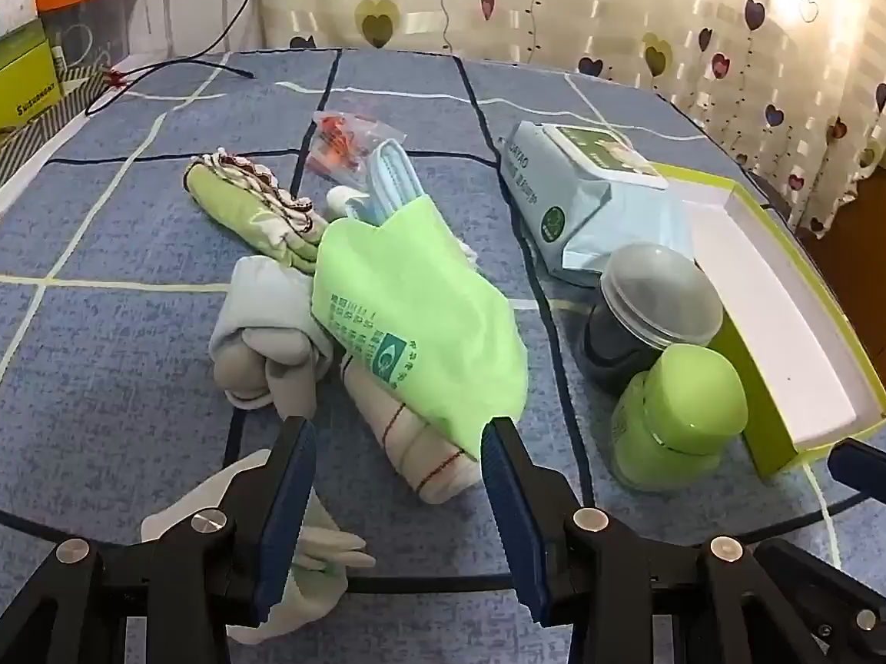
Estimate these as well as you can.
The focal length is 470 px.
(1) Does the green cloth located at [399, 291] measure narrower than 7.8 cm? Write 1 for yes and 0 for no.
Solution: 1
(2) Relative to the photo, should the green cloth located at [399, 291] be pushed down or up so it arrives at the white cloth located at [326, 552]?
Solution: Down.
